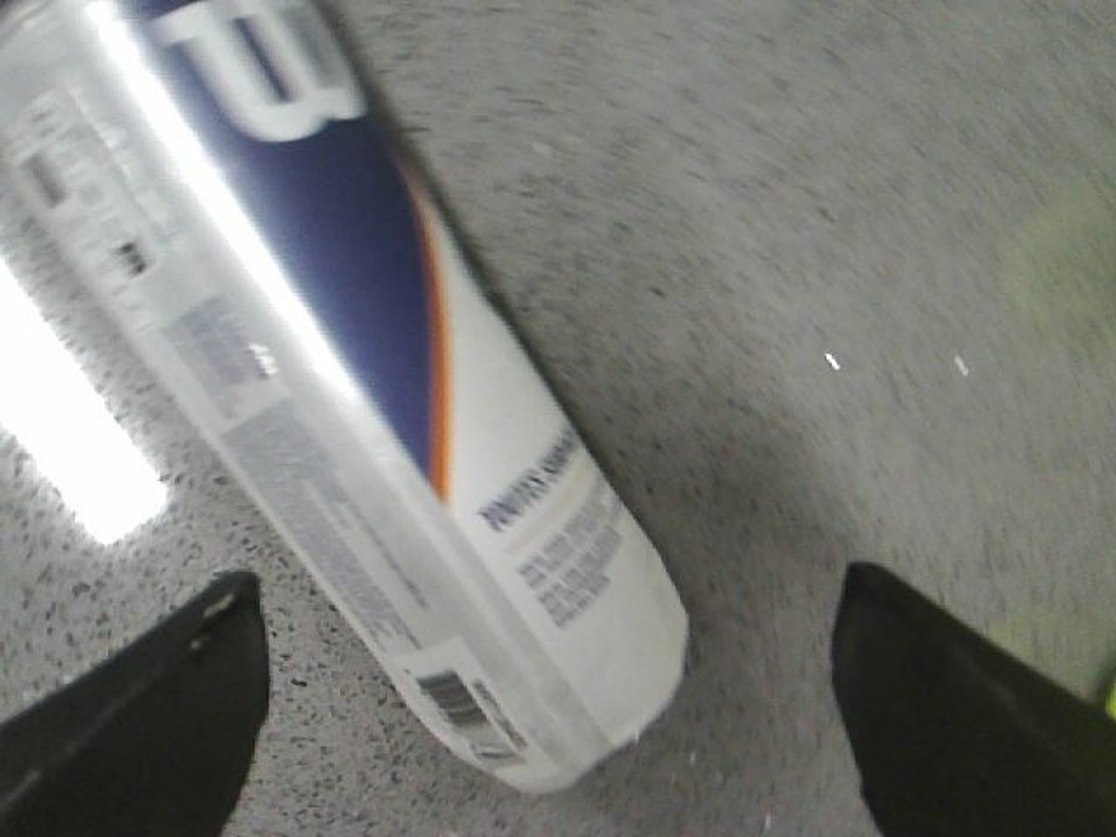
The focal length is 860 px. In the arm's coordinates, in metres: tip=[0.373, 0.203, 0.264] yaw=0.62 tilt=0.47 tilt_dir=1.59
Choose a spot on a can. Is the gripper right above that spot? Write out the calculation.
Can: at (203, 161)
Where the gripper would land: (478, 552)
Offset right in the image ≈ -0.053 m
Offset up in the image ≈ 0.080 m
Image right, in the arm's axes = (cos(yaw), sin(yaw)) = (cos(0.62), sin(0.62)) = (0.814, 0.581)
Image up, in the arm's axes = (-sin(yaw), cos(yaw)) = (-0.581, 0.814)
Move = offset right · image right + offset up · image up = -0.053 · (0.814, 0.581) + 0.080 · (-0.581, 0.814) = (-0.090, 0.034) m
Goal = tip + move = (0.373, 0.203) + (-0.090, 0.034) = (0.283, 0.237) m
Length of the move = √((-0.090)² + 0.034²) = 0.096 m
Lined up (within 0.02 m)? 0.096 ≥ 0.02, so no
